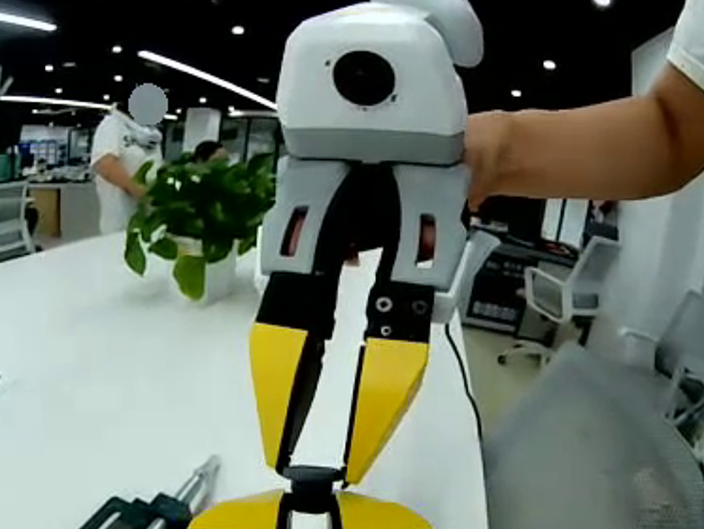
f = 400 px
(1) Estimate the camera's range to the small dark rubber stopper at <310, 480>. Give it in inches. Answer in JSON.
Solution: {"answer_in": 4.2}
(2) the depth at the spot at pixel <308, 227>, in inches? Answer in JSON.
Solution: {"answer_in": 6.2}
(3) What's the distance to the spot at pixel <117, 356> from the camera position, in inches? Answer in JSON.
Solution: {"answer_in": 19.2}
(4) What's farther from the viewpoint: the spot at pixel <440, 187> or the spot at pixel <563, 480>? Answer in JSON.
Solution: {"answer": "spot at pixel <563, 480>"}
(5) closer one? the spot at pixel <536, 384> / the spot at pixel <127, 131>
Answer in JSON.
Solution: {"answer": "spot at pixel <536, 384>"}
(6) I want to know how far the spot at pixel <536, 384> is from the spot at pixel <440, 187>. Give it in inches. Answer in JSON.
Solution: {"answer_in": 13.6}
